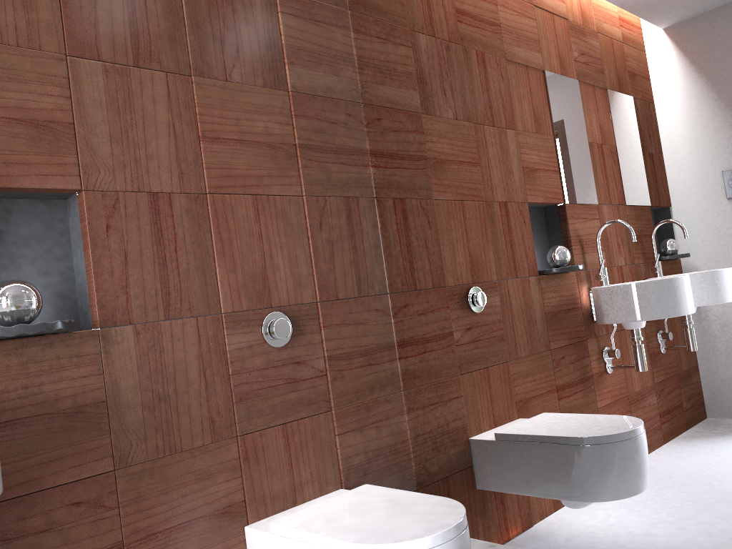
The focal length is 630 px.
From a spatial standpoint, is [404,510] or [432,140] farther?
[432,140]

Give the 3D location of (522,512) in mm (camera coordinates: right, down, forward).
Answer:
(431, 653, 1740)

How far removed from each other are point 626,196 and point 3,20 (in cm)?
145

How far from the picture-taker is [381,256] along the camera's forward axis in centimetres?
206

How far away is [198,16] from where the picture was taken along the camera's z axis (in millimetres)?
1717

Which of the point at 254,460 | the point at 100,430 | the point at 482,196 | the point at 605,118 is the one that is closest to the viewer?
the point at 100,430

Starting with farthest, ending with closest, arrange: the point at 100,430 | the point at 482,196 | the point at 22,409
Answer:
the point at 482,196, the point at 100,430, the point at 22,409

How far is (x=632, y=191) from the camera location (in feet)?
4.81

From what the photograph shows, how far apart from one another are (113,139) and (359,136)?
32.1 inches

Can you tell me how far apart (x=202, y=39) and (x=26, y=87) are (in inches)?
19.5

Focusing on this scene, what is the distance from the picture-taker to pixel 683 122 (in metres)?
1.38

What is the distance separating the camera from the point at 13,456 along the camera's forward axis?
1.28m

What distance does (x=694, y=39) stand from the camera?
135 cm

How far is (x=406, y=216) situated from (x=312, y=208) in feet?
0.99

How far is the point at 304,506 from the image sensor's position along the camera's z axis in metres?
1.71

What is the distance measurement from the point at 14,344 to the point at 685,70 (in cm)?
153

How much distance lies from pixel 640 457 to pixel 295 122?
1294 mm

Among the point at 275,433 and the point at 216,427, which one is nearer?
the point at 216,427

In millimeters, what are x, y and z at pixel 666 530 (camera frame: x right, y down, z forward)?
(692, 589, 1460)

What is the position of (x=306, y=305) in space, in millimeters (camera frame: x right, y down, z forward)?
(-173, 90, 1833)

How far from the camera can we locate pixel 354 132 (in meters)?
2.05

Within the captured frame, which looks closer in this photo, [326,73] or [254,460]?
[254,460]

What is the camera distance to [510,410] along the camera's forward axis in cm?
175
